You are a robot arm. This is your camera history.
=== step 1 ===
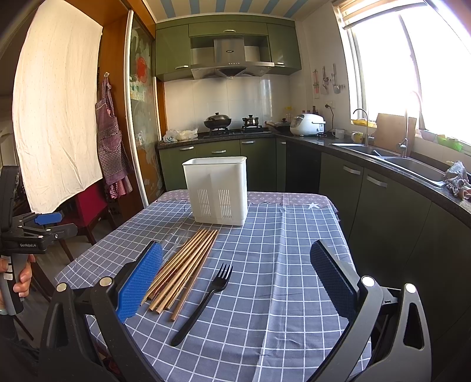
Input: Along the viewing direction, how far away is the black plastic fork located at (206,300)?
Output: 0.24 metres
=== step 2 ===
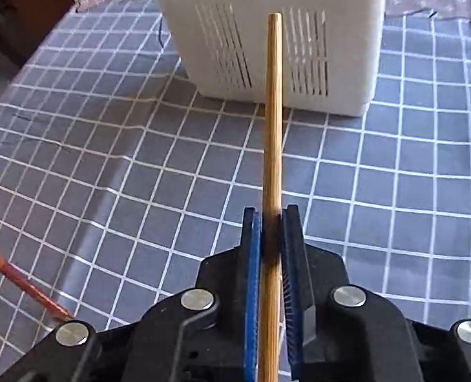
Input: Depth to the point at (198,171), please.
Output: 0.27 metres
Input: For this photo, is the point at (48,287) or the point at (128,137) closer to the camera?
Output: the point at (48,287)
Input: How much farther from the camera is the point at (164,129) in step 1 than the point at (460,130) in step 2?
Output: 1.82 metres
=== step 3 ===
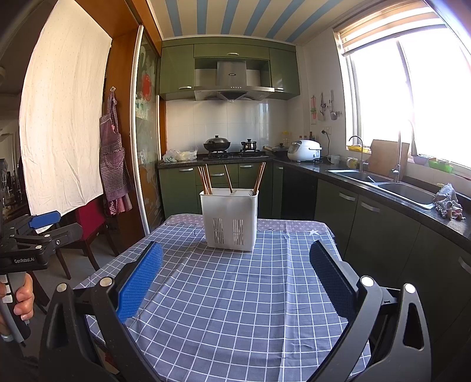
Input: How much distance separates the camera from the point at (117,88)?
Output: 1.08 metres
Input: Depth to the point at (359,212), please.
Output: 0.76 metres
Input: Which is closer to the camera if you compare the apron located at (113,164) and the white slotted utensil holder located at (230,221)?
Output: the white slotted utensil holder
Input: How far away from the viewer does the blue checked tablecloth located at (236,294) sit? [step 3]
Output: 0.32 metres
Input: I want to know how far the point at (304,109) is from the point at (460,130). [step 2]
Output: 0.11 metres
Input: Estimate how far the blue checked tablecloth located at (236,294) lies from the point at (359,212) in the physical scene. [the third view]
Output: 0.78 metres
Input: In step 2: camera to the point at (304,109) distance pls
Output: 0.28 metres
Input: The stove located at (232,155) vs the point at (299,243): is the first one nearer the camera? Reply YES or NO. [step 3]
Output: NO
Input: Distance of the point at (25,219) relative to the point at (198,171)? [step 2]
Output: 0.15 metres
